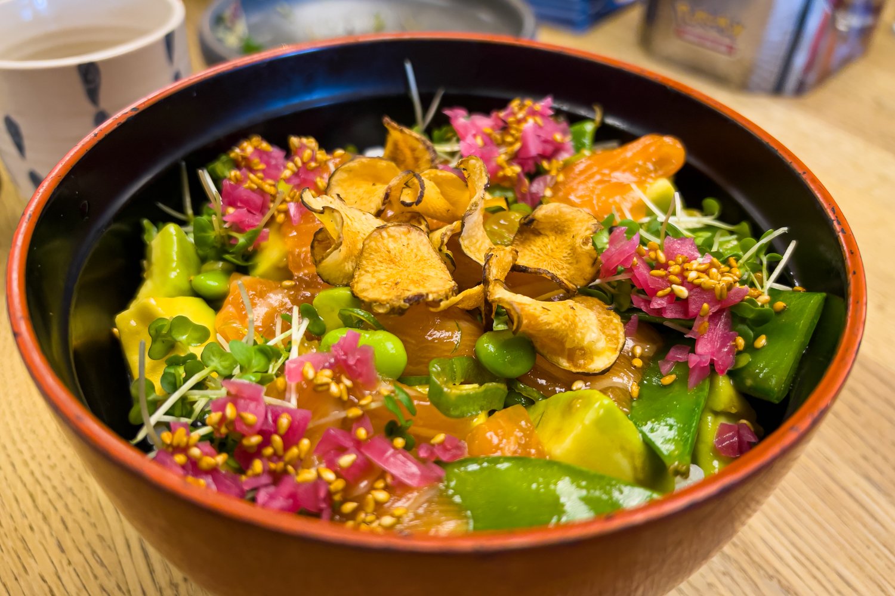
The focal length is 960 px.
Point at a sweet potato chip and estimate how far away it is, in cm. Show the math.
Position in the image: (558, 320)
Edge pixels: (484, 269), (615, 358)
Size in pixels = √((615 - 484)² + (358 - 269)²) = 158 px
Physical size ≈ 3.5 cm
Depth = focal length × physical size / size in pixels = 960 × 3.5 / 158 = 21.3 cm
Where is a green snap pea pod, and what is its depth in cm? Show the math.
Position in the image: (534, 492)
Edge pixels: (447, 489), (656, 496)
Size in pixels = √((656 - 447)² + (496 - 489)²) = 209 px
Physical size ≈ 4.1 cm
Depth = focal length × physical size / size in pixels = 960 × 4.1 / 209 = 18.8 cm
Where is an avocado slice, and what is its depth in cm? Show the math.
Position in the image: (598, 438)
Edge pixels: (535, 402), (673, 483)
Size in pixels = √((673 - 535)² + (483 - 402)²) = 160 px
Physical size ≈ 3.4 cm
Depth = focal length × physical size / size in pixels = 960 × 3.4 / 160 = 20.4 cm
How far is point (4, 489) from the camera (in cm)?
24.4
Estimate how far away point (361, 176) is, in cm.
24.9
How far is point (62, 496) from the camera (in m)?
0.244
